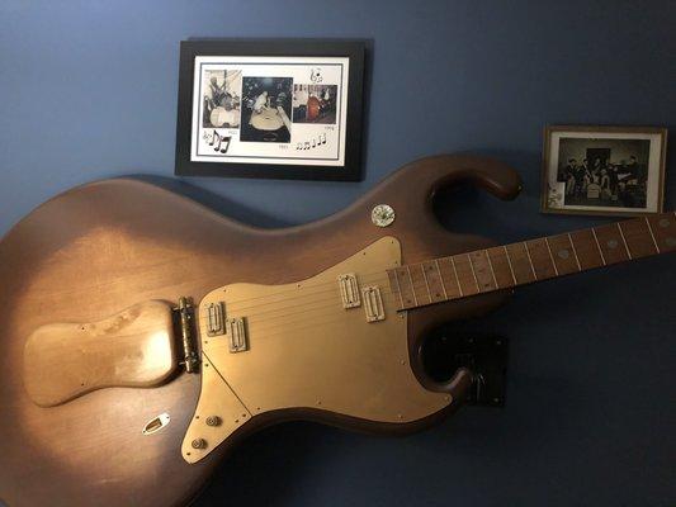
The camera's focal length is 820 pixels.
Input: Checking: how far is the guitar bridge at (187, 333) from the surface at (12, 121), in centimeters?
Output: 58.0
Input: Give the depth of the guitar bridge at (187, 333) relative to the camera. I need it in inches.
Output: 52.4
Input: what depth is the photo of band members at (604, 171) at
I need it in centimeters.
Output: 138.9
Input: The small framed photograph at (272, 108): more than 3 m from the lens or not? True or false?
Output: False
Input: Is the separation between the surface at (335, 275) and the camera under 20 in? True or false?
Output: False
